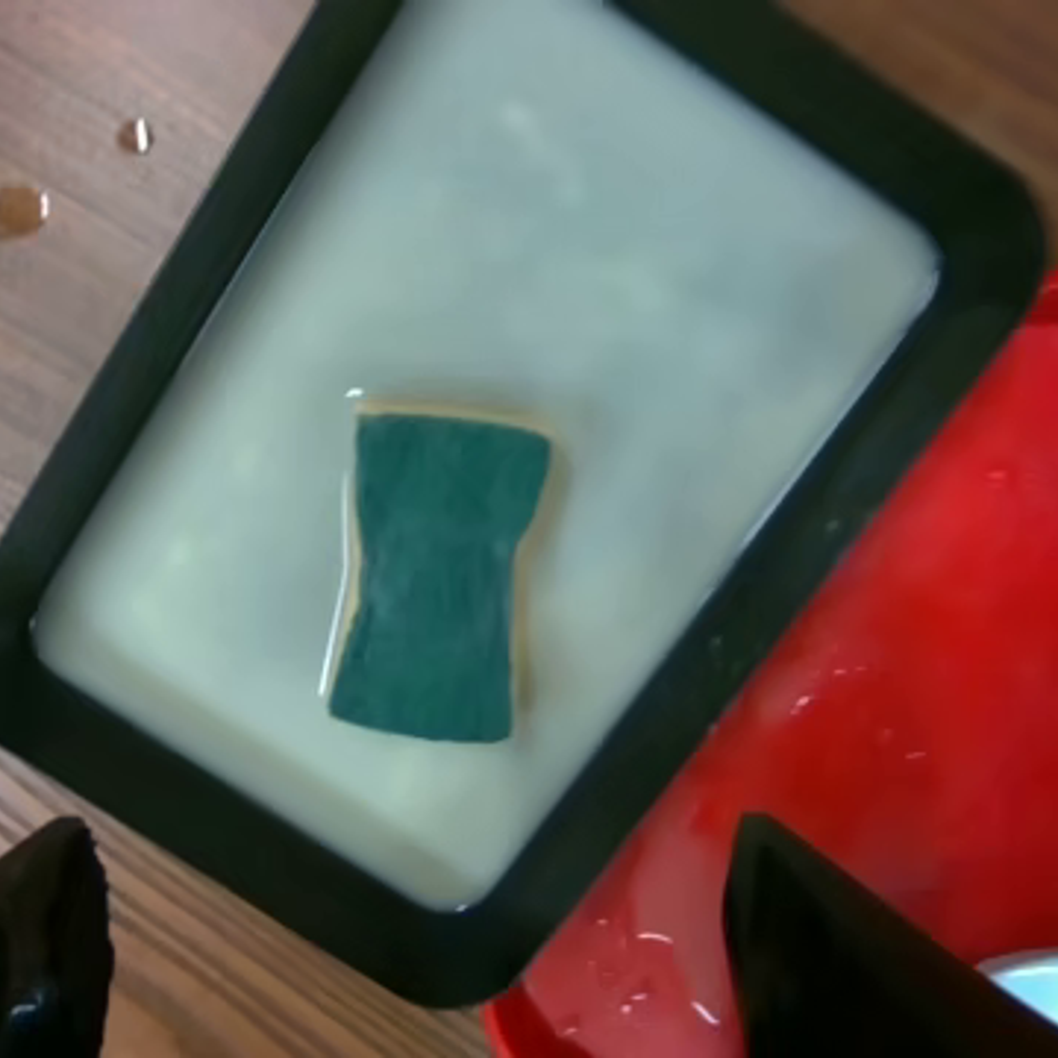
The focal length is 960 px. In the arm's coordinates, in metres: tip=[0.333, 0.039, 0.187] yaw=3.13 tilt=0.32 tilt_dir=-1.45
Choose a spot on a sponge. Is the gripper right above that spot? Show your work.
Sponge: pixel (451, 468)
Where the gripper would land: (442, 572)
Offset right in the image ~ 0.002 m
Offset up in the image ~ 0.028 m
Image right, in the arm's axes = (cos(yaw), sin(yaw)) = (cos(3.13), sin(3.13)) = (-1.000, 0.012)
Image up, in the arm's axes = (-sin(yaw), cos(yaw)) = (-0.012, -1.000)
Move = offset right * image right + offset up * image up = 0.002 * (-1.000, 0.012) + 0.028 * (-0.012, -1.000) = (-0.002, -0.028) m
New position = tip + move = (0.333, 0.039) + (-0.002, -0.028) = (0.331, 0.011) m
Distance to move = sqrt((-0.002)**2 + (-0.028)**2) = 0.028 m
Lined up (within 0.02 m)? 0.028 >= 0.02, so no
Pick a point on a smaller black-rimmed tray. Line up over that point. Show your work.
Smaller black-rimmed tray: pixel (445, 956)
Where the gripper would land: (442, 572)
Offset right in the image ~ 0.002 m
Offset up in the image ~ -0.120 m
Image right, in the arm's axes = (cos(yaw), sin(yaw)) = (cos(3.13), sin(3.13)) = (-1.000, 0.012)
Image up, in the arm's axes = (-sin(yaw), cos(yaw)) = (-0.012, -1.000)
Move = offset right * image right + offset up * image up = 0.002 * (-1.000, 0.012) + (-0.120) * (-0.012, -1.000) = (-0.001, 0.120) m
New position = tip + move = (0.333, 0.039) + (-0.001, 0.120) = (0.332, 0.159) m
Distance to move = sqrt((-0.001)**2 + 0.120**2) = 0.120 m
Lined up before the move (within 0.02 m)? 0.120 >= 0.02, so no
